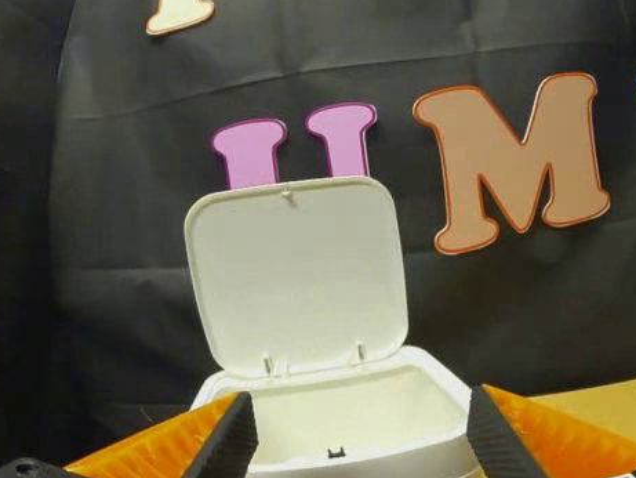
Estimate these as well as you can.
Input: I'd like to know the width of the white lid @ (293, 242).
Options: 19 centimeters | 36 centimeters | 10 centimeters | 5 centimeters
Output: 19 centimeters
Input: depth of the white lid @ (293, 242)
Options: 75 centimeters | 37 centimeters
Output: 37 centimeters
